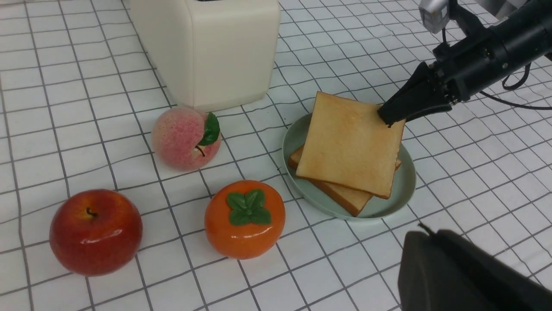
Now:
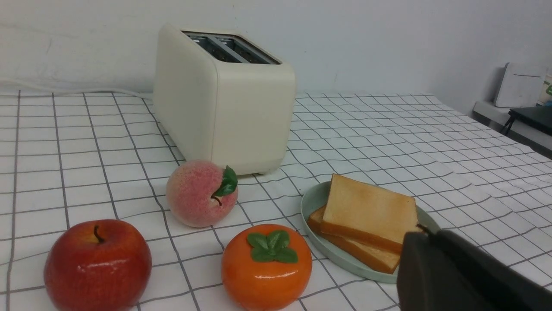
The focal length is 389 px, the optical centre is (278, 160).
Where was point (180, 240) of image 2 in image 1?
[169, 184]
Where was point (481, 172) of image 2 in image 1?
hidden
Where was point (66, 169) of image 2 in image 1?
[53, 105]
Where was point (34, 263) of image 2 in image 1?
[39, 218]
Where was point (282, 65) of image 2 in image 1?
out of view
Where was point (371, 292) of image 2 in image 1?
[339, 230]
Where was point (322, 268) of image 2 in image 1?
[297, 208]
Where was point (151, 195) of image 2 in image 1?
[138, 133]
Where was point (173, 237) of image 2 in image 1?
[162, 181]
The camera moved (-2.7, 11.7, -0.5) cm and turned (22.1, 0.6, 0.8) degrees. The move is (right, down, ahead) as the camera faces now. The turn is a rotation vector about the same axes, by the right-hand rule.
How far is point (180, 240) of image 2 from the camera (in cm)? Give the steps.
Same point in image 1: (169, 184)
Lens distortion: small
With the camera's turn undone = (169, 184) rotated by (-22.1, -0.6, -0.8) degrees = (154, 349)
Parallax in y = 349 - 240 = 109 px
Pixels from centre = 349 - 160 = 189 px
Depth = (focal length × move down - pixels from centre × move ahead) / parallax = (389 × 11.7 - 189 × (-0.5)) / 109 = (4551.3 - (-94.5)) / 109 = 4645.8 / 109 = 42.6 cm
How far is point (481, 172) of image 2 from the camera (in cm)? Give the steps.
Same point in image 1: hidden, so can't triangulate
Depth by eye ≈ 73.9 cm
